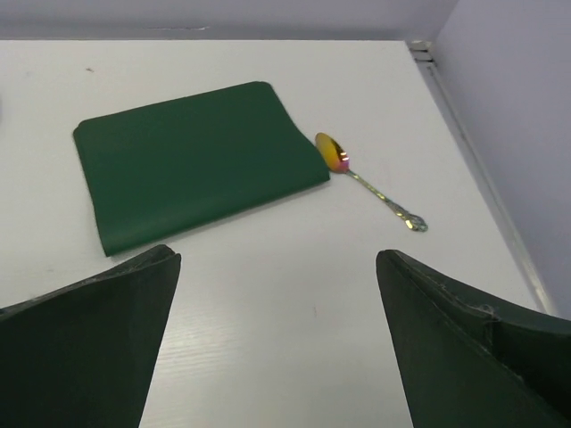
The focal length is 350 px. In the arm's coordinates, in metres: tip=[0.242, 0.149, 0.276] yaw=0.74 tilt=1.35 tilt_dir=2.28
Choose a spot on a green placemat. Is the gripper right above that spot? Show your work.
Green placemat: pixel (171, 167)
Spot straight below the gripper: (250, 340)
Gap right in the image ≈ -0.115 m
Gap up in the image ≈ 0.216 m
Image right, in the arm's axes = (cos(yaw), sin(yaw)) = (cos(0.74), sin(0.74)) = (0.738, 0.674)
Image up, in the arm's axes = (-sin(yaw), cos(yaw)) = (-0.674, 0.738)
Move = gap right × image right + gap up × image up = -0.115 × (0.738, 0.674) + 0.216 × (-0.674, 0.738) = (-0.230, 0.082) m
New position = tip + move = (0.242, 0.149) + (-0.230, 0.082) = (0.012, 0.231) m
Length of the move = √((-0.230)² + 0.082²) = 0.244 m
Lined up (within 0.02 m)? 0.244 ≥ 0.02, so no
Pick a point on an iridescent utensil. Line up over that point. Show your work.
Iridescent utensil: pixel (335, 158)
Spot straight below the gripper: (250, 340)
Gap right in the image ≈ 0.110 m
Gap up in the image ≈ 0.246 m
Image right, in the arm's axes = (cos(yaw), sin(yaw)) = (cos(0.74), sin(0.74)) = (0.738, 0.674)
Image up, in the arm's axes = (-sin(yaw), cos(yaw)) = (-0.674, 0.738)
Move = gap right × image right + gap up × image up = 0.110 × (0.738, 0.674) + 0.246 × (-0.674, 0.738) = (-0.085, 0.256) m
New position = tip + move = (0.242, 0.149) + (-0.085, 0.256) = (0.157, 0.405) m
Length of the move = √((-0.085)² + 0.256²) = 0.270 m
Lined up already (within 0.02 m)? 0.270 ≥ 0.02, so no
